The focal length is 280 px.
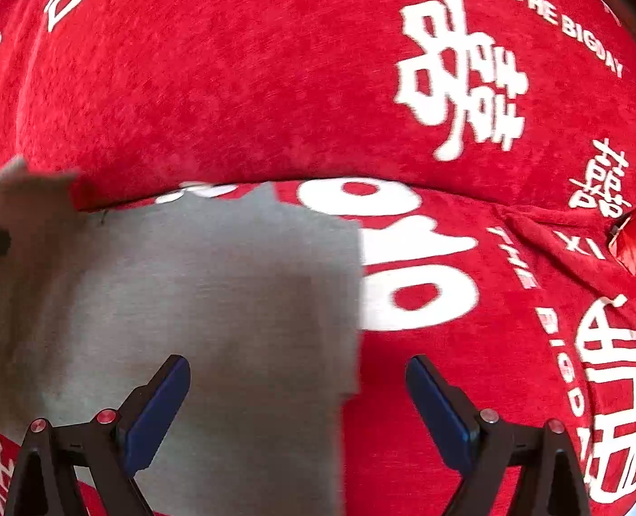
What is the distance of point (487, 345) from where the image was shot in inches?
7.07

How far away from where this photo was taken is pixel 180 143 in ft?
0.795

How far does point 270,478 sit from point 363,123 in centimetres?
29.0

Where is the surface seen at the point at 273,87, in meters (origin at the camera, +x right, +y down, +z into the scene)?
(-0.037, -0.155, 0.214)

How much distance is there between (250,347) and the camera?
0.161 metres

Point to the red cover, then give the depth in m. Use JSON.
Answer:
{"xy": [507, 334], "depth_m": 0.187}

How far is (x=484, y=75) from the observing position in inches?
8.04

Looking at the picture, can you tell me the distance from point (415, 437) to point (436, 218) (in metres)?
0.223

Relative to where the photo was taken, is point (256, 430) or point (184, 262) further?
point (184, 262)

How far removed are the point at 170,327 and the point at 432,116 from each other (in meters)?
0.296

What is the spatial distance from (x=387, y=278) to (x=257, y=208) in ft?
0.446

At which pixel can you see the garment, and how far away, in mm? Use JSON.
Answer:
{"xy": [214, 289], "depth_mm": 189}

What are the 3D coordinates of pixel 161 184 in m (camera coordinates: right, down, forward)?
(-0.183, -0.090, 0.283)

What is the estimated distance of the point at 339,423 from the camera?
0.450ft

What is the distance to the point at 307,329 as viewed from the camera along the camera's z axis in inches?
6.81

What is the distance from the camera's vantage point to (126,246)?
0.233 metres

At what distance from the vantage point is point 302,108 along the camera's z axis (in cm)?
23.1

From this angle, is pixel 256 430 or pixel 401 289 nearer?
pixel 256 430

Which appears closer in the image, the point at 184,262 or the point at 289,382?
the point at 289,382
